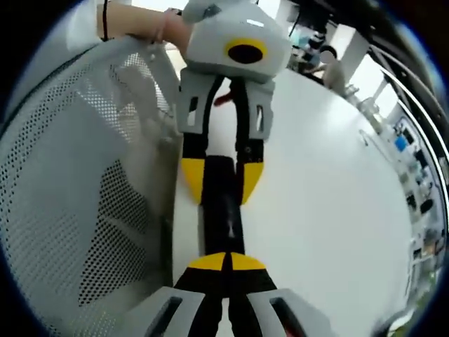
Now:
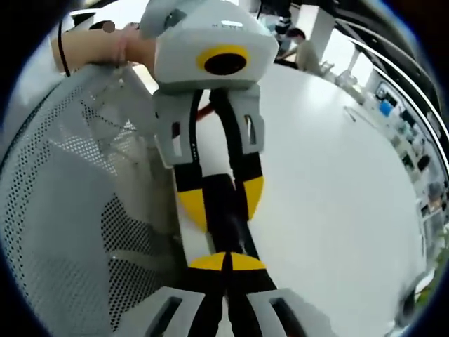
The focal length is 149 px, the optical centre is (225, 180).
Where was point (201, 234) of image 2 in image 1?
[194, 205]
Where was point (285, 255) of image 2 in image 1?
[270, 250]
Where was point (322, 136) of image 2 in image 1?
[331, 150]
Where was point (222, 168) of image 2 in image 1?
[227, 151]
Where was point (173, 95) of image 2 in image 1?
[198, 74]
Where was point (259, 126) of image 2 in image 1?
[268, 118]
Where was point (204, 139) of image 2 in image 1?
[217, 124]
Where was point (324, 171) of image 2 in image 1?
[326, 181]
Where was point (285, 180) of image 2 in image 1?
[285, 179]
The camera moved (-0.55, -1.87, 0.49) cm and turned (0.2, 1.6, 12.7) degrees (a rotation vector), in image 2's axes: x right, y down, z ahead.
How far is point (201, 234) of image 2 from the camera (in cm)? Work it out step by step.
Same point in image 1: (194, 205)
Lens distortion: small
With the camera's turn undone = (194, 205) rotated by (-0.2, -1.6, -12.7) degrees = (196, 212)
Shift in y = 212 − 234 = -22 px
Pixels from centre = 212 − 180 = 32 px
Depth = (focal length × move down − pixels from centre × move ahead) ÷ shift = (149 × (-1.87) − 32 × 0.49) ÷ (-22) = (-278.63 − 15.68) ÷ (-22) = -294.31 ÷ (-22) = 13.4 cm
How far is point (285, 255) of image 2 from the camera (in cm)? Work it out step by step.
Same point in image 1: (270, 250)
Lens distortion: too large to triangulate
Estimated depth ≈ 13.6 cm
